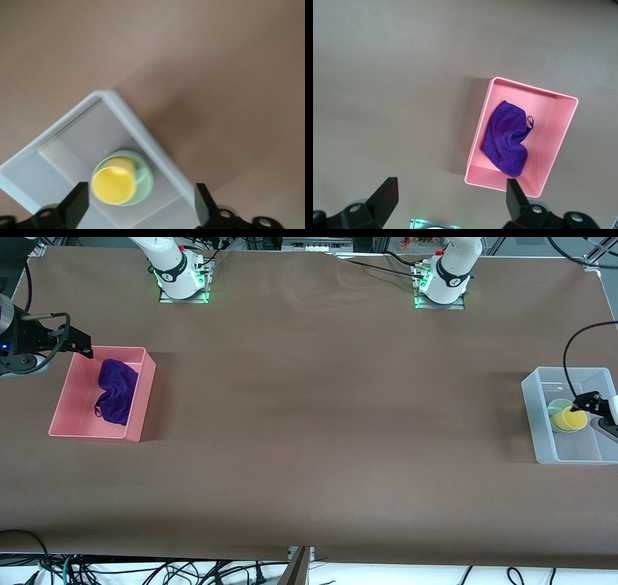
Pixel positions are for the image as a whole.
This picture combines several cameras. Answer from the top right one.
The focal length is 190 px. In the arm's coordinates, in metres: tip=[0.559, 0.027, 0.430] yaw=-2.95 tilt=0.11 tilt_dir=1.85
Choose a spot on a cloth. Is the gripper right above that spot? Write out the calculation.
Cloth: pixel (508, 141)
Where the gripper would land: (460, 103)
Gap right in the image ≈ 0.146 m
Gap up in the image ≈ -0.112 m
Image right, in the arm's axes = (cos(yaw), sin(yaw)) = (cos(-2.95), sin(-2.95)) = (-0.982, -0.190)
Image up, in the arm's axes = (-sin(yaw), cos(yaw)) = (0.190, -0.982)
Move = gap right · image right + gap up · image up = 0.146 · (-0.982, -0.190) + (-0.112) · (0.190, -0.982) = (-0.165, 0.082) m
New position = tip + move = (0.559, 0.027) + (-0.165, 0.082) = (0.394, 0.109) m
Length of the move = √((-0.165)² + 0.082²) = 0.184 m
Lined up (within 0.02 m)? 0.184 ≥ 0.02, so no
